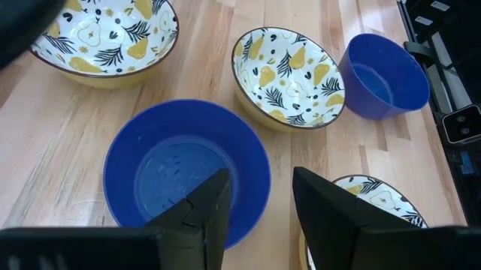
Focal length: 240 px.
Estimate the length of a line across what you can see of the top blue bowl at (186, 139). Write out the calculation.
Actual size ≈ 12.0 cm
Edge pixels: (108, 152), (270, 185)
Size in the image = sqrt((270 - 108)^2 + (185 - 152)^2) = 165 px
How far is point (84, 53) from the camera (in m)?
0.231
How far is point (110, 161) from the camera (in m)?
0.165
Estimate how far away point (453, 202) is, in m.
0.296
